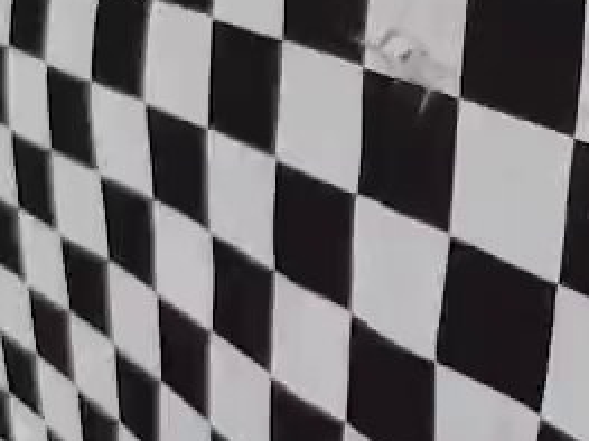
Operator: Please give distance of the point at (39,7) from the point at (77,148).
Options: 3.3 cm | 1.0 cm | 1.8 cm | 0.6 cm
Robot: 3.3 cm
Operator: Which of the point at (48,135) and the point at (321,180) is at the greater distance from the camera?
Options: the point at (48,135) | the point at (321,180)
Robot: the point at (48,135)
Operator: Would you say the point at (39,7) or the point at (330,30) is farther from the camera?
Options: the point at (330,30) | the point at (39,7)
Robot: the point at (39,7)
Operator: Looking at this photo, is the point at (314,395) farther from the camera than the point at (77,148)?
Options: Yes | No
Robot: No
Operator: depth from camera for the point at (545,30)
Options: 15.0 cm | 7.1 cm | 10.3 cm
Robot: 15.0 cm
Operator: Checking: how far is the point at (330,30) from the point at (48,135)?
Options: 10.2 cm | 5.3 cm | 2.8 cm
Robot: 10.2 cm
